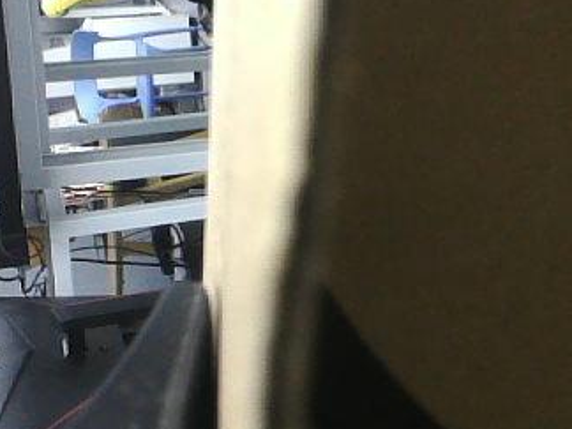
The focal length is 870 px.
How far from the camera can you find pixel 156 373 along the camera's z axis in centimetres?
9.2

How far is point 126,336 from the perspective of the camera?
160.2 cm

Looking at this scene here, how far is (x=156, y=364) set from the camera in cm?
9.4

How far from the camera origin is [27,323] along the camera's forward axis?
5.355 ft

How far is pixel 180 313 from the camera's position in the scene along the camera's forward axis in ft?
0.346

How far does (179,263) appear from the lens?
2269 millimetres

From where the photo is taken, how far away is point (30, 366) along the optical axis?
151.3 centimetres

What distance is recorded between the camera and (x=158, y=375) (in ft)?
0.302

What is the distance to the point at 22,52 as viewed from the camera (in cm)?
177.2
